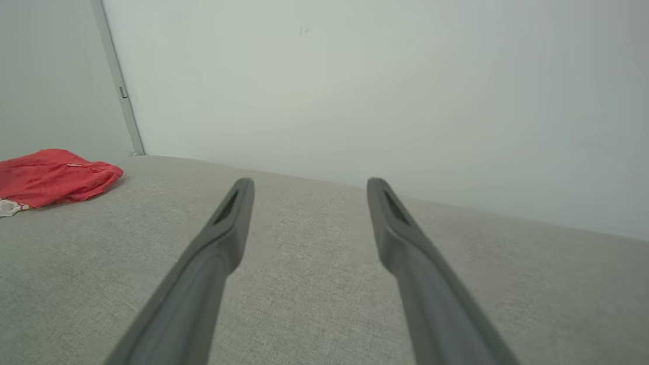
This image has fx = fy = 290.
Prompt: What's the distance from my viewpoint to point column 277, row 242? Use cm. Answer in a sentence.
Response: In camera coordinates, point column 277, row 242 has a depth of 33.4 cm.

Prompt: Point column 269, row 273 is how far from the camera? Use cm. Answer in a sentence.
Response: The distance between the lens and point column 269, row 273 is 29.0 cm.

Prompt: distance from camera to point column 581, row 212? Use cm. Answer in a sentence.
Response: Point column 581, row 212 is at a depth of 53.8 cm.

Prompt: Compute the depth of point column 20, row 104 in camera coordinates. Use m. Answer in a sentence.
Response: The range from the camera to point column 20, row 104 is 0.630 m.

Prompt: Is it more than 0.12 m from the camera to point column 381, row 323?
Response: yes

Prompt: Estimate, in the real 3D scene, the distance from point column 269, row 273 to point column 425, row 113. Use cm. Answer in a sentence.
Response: A straight line from point column 269, row 273 to point column 425, row 113 would be 44.3 cm long.

